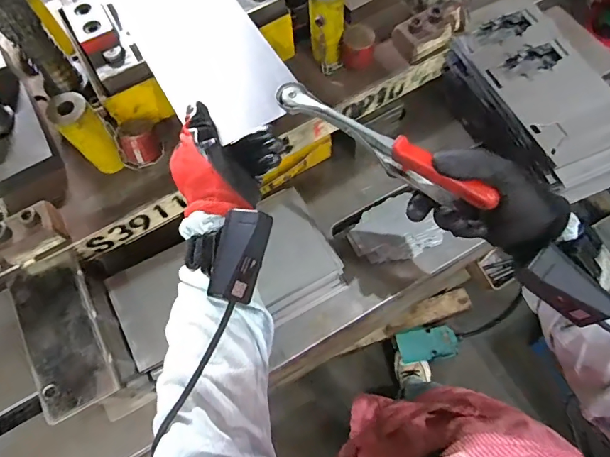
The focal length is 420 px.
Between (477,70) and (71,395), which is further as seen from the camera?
(477,70)

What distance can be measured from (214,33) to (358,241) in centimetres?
30.3

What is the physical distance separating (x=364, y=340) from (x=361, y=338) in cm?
1.4

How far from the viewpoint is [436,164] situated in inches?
12.80

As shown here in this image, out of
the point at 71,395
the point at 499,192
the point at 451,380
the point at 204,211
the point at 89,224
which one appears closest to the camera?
the point at 499,192

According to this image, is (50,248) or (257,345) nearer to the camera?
(257,345)

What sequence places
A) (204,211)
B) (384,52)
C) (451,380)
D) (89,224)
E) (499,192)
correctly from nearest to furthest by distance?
(499,192)
(204,211)
(89,224)
(384,52)
(451,380)

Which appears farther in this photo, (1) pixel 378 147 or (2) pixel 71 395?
(2) pixel 71 395

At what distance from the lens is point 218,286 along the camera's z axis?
0.31 m

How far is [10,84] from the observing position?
1.739 ft

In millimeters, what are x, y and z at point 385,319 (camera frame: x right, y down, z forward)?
(263, 296, 1367)

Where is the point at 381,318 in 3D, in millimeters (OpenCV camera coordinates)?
(250, 292, 1369)

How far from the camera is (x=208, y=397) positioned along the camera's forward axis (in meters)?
0.32

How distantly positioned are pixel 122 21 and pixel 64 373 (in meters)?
0.38

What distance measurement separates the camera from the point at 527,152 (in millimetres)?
571

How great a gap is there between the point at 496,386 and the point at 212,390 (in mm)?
1299

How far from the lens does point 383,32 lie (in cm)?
58.2

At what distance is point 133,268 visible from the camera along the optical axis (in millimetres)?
533

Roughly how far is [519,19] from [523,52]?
0.214 ft

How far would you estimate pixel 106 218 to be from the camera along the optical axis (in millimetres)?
478

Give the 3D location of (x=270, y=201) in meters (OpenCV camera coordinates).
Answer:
(-0.047, -0.036, 0.574)

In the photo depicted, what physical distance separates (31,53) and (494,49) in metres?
0.58

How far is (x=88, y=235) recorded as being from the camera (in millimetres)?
482
